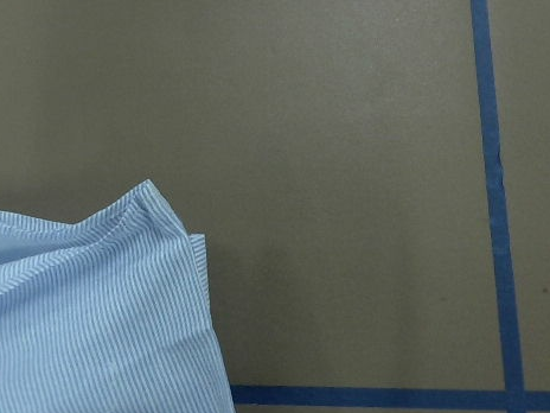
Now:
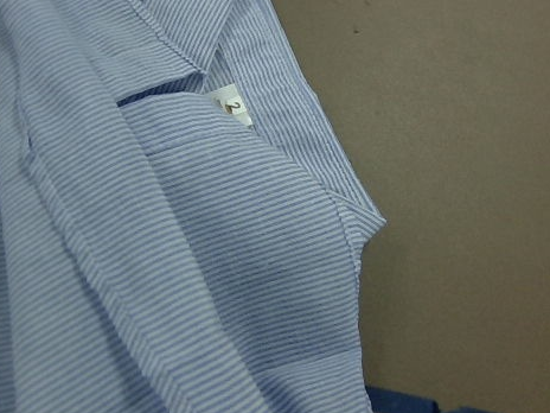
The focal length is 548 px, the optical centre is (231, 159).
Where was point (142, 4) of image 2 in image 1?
out of view
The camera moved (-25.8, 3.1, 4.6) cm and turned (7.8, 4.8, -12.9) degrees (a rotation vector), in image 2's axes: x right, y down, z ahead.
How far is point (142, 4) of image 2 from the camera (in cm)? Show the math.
Match in image 1: out of view, so can't triangulate
Estimated depth: about 30.0 cm
